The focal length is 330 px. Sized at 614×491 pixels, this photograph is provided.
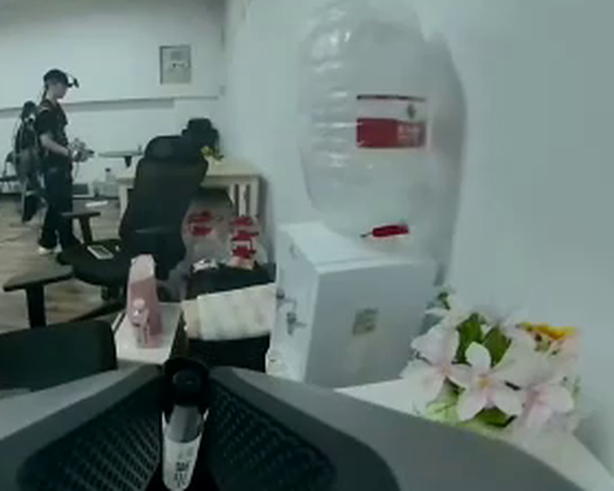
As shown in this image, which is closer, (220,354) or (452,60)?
(452,60)

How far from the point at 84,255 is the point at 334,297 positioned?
4.308 ft

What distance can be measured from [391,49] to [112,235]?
2.95 meters

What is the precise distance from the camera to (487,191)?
2.033ft

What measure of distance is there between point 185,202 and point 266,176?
767 mm

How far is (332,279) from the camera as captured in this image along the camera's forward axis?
67.0 cm

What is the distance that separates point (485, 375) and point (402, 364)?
0.57 metres

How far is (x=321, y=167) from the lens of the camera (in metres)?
0.72

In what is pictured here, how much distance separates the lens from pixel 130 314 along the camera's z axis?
110.5cm

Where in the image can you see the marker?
(180, 443)

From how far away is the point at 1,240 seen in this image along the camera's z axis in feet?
7.62

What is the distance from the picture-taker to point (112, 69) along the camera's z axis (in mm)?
3492

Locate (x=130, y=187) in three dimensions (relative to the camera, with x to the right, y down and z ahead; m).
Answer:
(-1.131, -0.375, 1.921)

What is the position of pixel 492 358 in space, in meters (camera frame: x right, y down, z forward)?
(0.181, 0.107, 0.319)

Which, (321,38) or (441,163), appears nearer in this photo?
(321,38)

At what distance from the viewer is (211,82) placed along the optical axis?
13.276ft

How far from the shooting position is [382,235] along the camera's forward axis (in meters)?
0.72

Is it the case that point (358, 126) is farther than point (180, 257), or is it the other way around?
point (180, 257)
